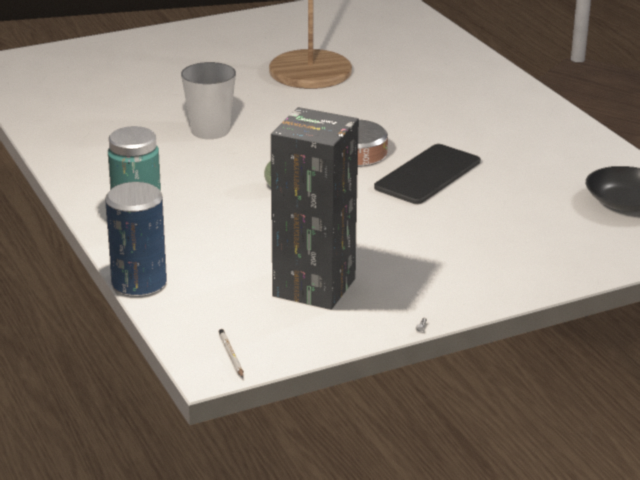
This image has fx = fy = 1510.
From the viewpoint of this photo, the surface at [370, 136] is 207 cm away.
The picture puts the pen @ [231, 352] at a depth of 167 cm.
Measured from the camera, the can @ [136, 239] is 174 cm away.
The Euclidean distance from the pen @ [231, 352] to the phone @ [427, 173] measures 49 cm.
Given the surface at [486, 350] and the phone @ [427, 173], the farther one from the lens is the surface at [486, 350].
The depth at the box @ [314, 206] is 170 cm.
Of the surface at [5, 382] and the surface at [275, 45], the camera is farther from the surface at [5, 382].
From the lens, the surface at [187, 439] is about 274 cm away.
